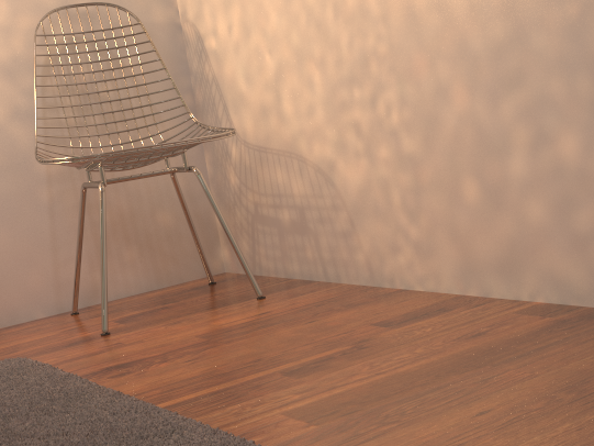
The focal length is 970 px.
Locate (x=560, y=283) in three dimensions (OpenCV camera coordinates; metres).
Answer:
(0.57, 0.13, 2.08)

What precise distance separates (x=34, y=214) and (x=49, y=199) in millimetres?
68

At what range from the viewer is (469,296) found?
2322 mm

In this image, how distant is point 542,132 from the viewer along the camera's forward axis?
205 centimetres

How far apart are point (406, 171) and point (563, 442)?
1.24 meters

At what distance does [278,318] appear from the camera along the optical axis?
2.42m

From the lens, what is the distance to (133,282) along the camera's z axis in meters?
3.17

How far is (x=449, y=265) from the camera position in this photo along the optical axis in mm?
2367

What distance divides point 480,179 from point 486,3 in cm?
38

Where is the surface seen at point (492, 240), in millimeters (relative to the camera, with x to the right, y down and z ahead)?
(447, 40, 2228)

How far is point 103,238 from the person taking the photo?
261 cm

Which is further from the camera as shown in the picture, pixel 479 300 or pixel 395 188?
pixel 395 188

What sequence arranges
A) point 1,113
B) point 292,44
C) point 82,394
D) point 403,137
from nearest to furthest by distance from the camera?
point 82,394
point 403,137
point 292,44
point 1,113

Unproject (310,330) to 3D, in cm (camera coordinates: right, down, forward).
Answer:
(3, 25, 222)

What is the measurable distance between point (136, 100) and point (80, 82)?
0.25m

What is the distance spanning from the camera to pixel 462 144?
88.9 inches

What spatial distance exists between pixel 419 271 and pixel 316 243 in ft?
1.50

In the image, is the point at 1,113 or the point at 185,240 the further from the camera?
the point at 185,240

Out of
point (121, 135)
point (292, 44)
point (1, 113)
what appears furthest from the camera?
point (121, 135)

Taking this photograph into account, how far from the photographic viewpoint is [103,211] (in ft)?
8.61

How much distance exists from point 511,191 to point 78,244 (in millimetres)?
1360

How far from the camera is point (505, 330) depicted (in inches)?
76.2

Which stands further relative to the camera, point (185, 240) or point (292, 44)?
point (185, 240)
